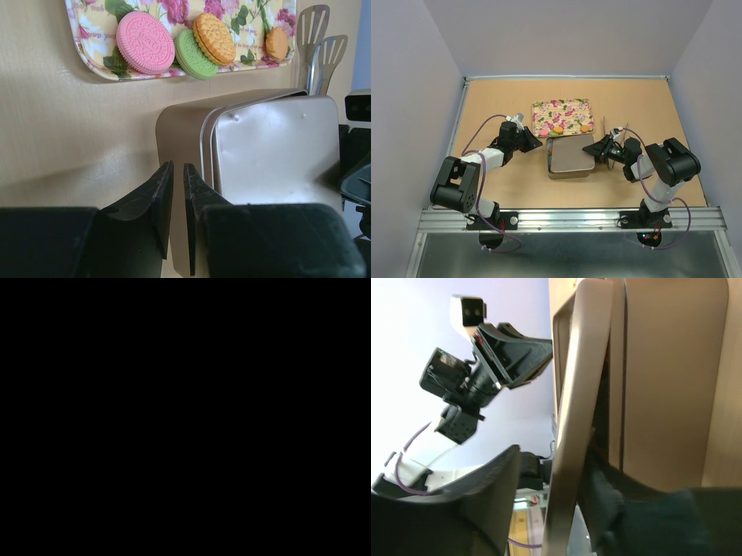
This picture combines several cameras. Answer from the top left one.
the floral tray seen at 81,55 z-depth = 130 mm
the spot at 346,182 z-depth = 249 mm
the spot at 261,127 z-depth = 198 mm
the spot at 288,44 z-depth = 295 mm
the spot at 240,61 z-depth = 251 mm
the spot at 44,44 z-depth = 131 mm
